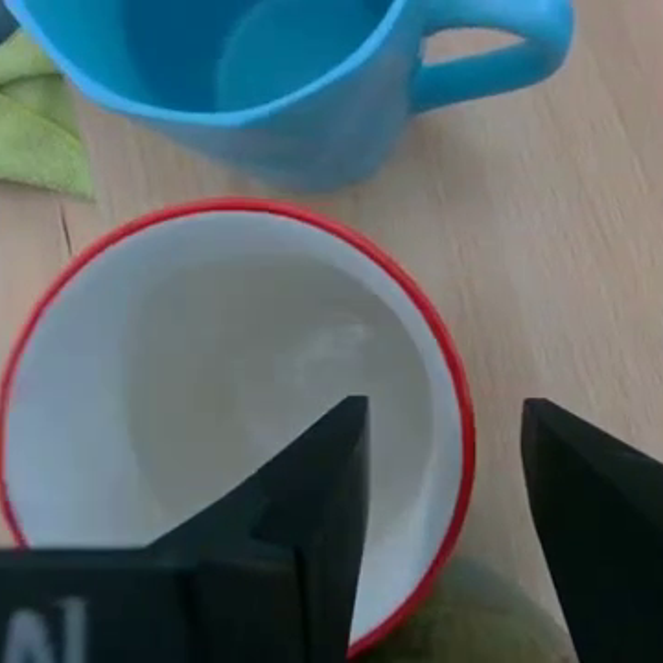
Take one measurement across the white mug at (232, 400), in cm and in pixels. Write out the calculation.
True size ≈ 8.1 cm
Edges: (23, 332), (472, 479)
Apparent size = √((472 - 23)² + (479 - 332)²) = 472 px
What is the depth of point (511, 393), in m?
0.346
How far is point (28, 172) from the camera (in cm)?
34.6
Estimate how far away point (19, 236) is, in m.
0.364
